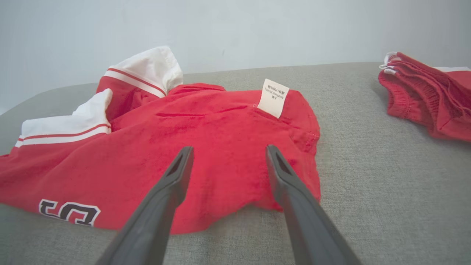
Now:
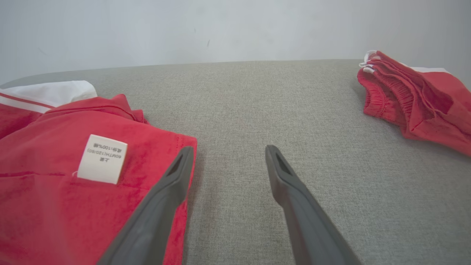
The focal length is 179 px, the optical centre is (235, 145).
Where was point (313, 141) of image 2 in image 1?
[339, 142]
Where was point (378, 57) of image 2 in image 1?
[399, 58]
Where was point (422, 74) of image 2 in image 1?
[447, 73]
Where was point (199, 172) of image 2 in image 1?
hidden
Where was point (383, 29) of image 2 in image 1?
[400, 31]
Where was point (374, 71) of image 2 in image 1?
[396, 72]
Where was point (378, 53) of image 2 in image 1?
[398, 54]
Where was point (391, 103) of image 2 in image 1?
[416, 103]
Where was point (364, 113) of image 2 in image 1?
[388, 114]
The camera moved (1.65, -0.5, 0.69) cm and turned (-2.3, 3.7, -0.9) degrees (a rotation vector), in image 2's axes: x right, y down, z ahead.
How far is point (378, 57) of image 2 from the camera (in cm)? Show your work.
Same point in image 1: (399, 58)
Lens distortion: too large to triangulate
Estimated depth ~ 24.0 cm
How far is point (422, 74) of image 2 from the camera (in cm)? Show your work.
Same point in image 1: (447, 73)
Lens distortion: too large to triangulate
Estimated depth ~ 18.4 cm
